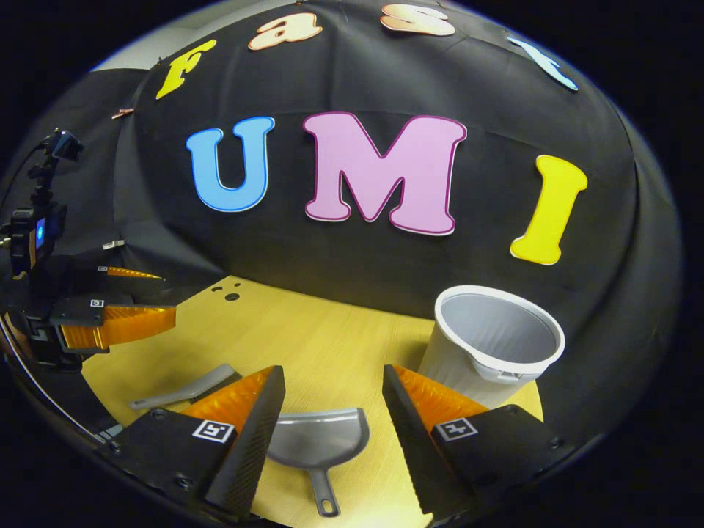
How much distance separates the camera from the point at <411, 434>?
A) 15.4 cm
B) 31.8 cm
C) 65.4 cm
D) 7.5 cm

D) 7.5 cm

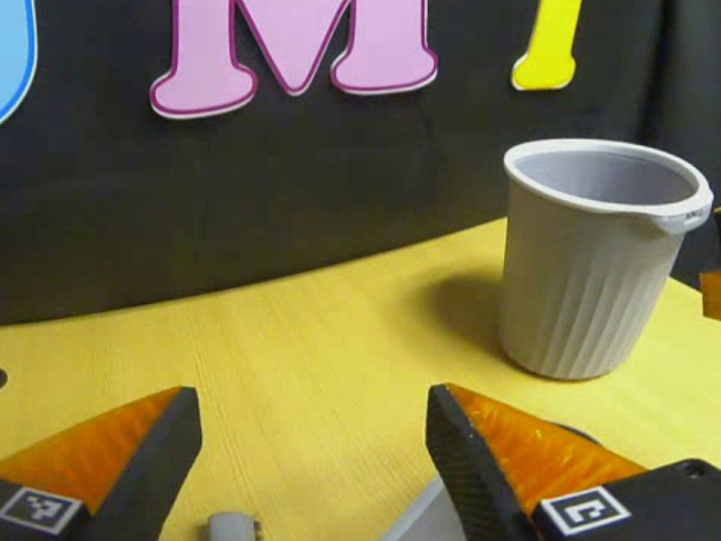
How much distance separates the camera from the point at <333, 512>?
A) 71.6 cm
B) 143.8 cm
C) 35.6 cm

C) 35.6 cm

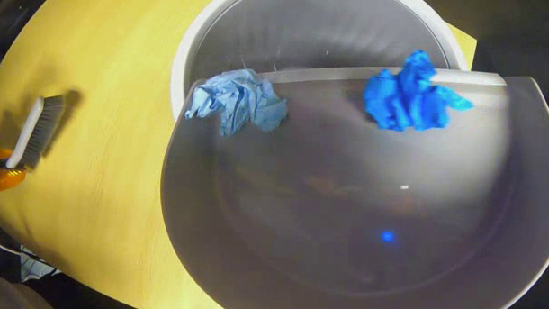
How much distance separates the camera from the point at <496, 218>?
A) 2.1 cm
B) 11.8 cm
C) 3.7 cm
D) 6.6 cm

B) 11.8 cm

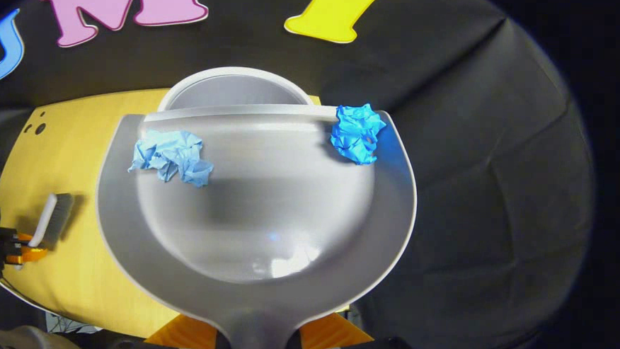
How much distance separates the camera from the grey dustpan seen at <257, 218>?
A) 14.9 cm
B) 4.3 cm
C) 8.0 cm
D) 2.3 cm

A) 14.9 cm

